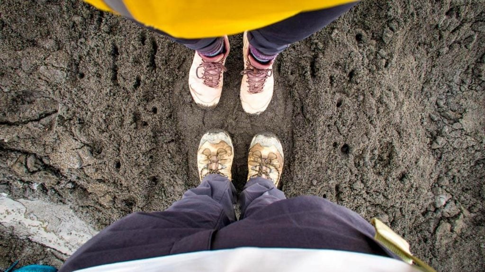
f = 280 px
> What's the camera depth reading for the cream hiking boot at (255, 83)?
(A) 88.6 cm (B) 153.3 cm
A
> Estimate the distance between the camera and the point at (308, 144).
(A) 152.3 cm (B) 94.5 cm
B
> Can you tell how far the point at (349, 111) is from the camera?
(A) 59.2 cm (B) 91.5 cm (C) 141.6 cm (D) 218.9 cm
B
> I'd like the distance from the camera to the point at (104, 177).
(A) 196.2 cm (B) 95.0 cm
B
> Calculate the distance from the point at (349, 111) to the cream hiking boot at (255, 83).
(A) 32.6 cm (B) 23.1 cm
A
> what is distance of the point at (358, 19) to the camera
(A) 90.1 cm (B) 380.5 cm (C) 185.2 cm
A
